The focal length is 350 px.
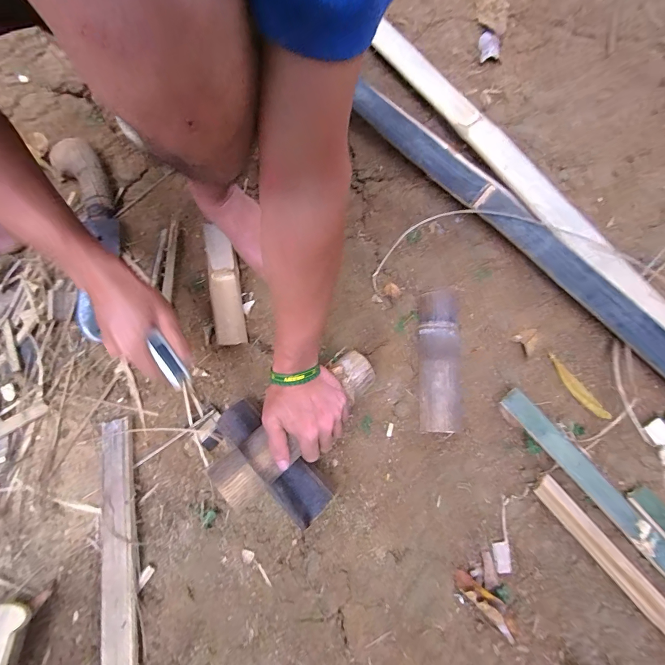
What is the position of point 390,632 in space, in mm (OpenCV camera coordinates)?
(73, 374, 430)

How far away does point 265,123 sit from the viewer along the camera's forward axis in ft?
0.77

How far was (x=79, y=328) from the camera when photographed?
1.812ft

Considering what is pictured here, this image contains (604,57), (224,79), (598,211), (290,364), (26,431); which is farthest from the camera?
(604,57)

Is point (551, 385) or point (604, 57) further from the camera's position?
point (604, 57)

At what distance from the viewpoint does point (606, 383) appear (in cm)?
51.5

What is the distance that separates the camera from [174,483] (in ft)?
1.65

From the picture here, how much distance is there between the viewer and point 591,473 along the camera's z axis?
1.509ft

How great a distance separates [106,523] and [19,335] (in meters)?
0.33

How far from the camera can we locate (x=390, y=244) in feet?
1.90

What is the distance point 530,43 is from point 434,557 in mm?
909

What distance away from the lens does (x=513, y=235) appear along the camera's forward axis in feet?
1.74

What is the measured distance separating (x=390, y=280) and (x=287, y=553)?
0.42 meters

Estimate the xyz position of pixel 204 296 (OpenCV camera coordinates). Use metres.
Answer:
(-0.211, -0.059, 0.569)

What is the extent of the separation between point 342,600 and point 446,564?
14.1 centimetres

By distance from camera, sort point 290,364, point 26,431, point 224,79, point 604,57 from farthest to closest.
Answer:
point 604,57 → point 26,431 → point 290,364 → point 224,79

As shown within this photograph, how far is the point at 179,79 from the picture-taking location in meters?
0.17

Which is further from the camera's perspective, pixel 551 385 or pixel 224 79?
pixel 551 385

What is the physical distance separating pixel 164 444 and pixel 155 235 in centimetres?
35.2

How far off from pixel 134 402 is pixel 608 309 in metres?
0.71

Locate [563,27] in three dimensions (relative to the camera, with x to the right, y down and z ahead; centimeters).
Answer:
(44.9, -59.2, 67.1)

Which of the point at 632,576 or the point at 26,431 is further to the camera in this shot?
the point at 26,431

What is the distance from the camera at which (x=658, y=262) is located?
53.0 cm
